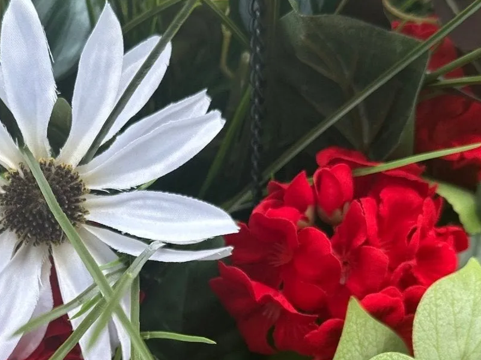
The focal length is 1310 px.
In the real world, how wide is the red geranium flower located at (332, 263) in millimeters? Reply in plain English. Just about 77 mm.
